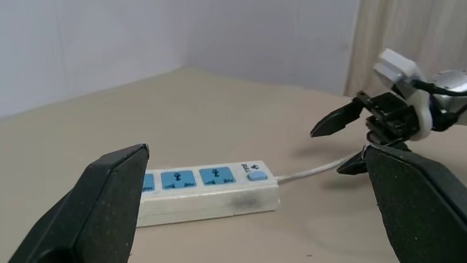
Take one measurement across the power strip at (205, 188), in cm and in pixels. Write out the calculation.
Actual size ≈ 5.9 cm
Endpoints: (203, 165), (209, 218)
Size in pixels = √((209 - 203)² + (218 - 165)²) = 53 px
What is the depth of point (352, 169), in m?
0.392
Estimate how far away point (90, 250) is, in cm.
6.3
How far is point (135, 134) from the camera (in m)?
0.526
